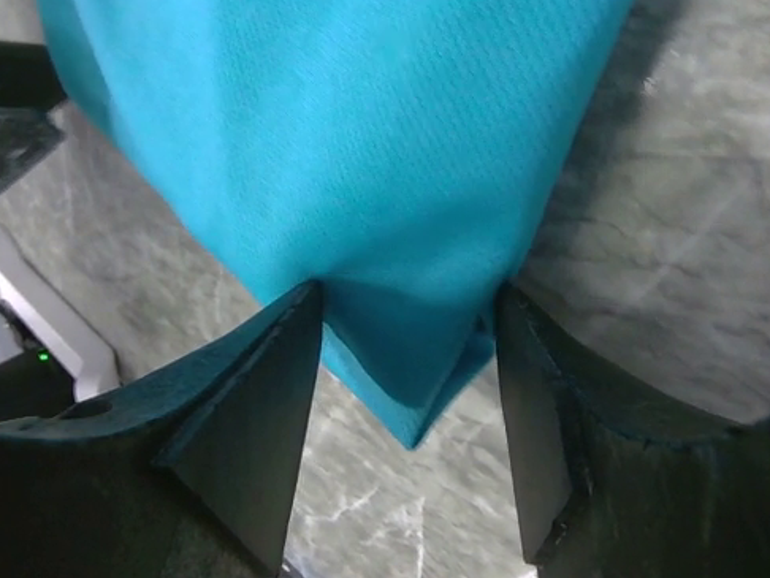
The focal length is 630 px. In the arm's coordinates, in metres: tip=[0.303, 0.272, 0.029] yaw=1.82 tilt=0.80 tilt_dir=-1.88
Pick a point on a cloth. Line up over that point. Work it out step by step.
Cloth: pixel (341, 45)
Spot straight below the gripper: (407, 297)
Error right in the picture ≈ -0.006 m
Error up in the picture ≈ 0.060 m
Picture right, in the arm's axes = (cos(yaw), sin(yaw)) = (cos(1.82), sin(1.82)) = (-0.247, 0.969)
Picture up, in the arm's axes = (-sin(yaw), cos(yaw)) = (-0.969, -0.247)
Move = error right × picture right + error up × picture up = -0.006 × (-0.247, 0.969) + 0.060 × (-0.969, -0.247) = (-0.057, -0.021) m
Goal = tip + move = (0.303, 0.272) + (-0.057, -0.021) = (0.246, 0.251) m
Length of the move = √((-0.057)² + (-0.021)²) = 0.061 m
Lined up to begin with (within 0.02 m)? 0.061 ≥ 0.02, so no
